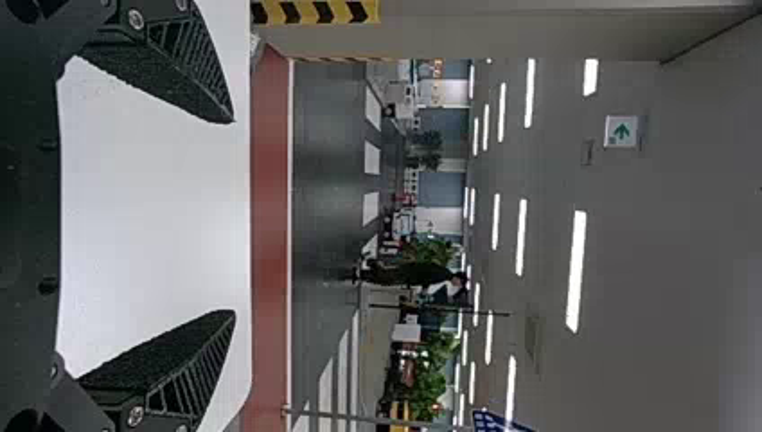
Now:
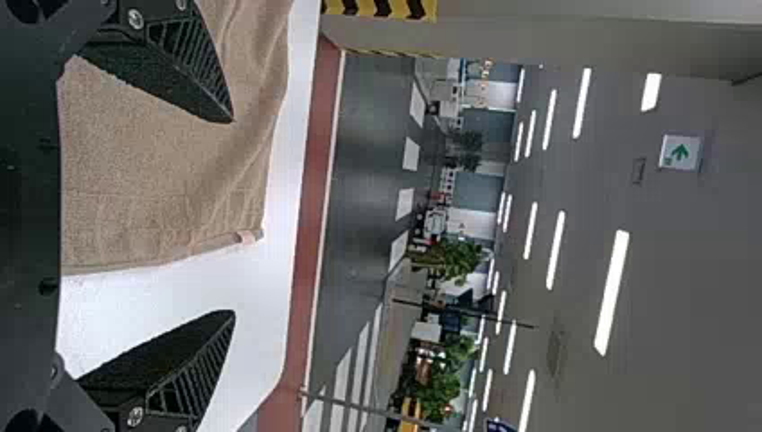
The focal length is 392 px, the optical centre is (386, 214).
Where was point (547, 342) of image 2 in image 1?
[523, 328]
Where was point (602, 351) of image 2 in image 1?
[574, 329]
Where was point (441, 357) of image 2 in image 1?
[424, 356]
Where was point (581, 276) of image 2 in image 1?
[547, 259]
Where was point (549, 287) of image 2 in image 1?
[519, 274]
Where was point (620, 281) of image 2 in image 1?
[584, 260]
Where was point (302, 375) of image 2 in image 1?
[284, 392]
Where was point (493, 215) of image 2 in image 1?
[459, 210]
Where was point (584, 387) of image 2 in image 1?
[562, 366]
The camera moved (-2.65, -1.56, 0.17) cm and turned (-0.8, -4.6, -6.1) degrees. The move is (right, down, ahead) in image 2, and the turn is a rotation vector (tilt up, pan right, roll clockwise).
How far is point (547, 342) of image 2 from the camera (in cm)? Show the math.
In image 1: (523, 328)
Lens distortion: small
With the camera's turn undone = (523, 328) rotated by (0.8, 4.6, 6.1) degrees = (546, 341)
Parallax in x = 546 - 547 = -1 px, too small to triangulate
Depth by eye ~ 593.4 cm
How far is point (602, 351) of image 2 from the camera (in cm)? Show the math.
In image 1: (574, 329)
Lens distortion: small
With the camera's turn undone = (574, 329) rotated by (0.8, 4.6, 6.1) degrees = (600, 349)
Parallax in x = 600 - 602 = -2 px, too small to triangulate
Depth by eye ~ 385.5 cm
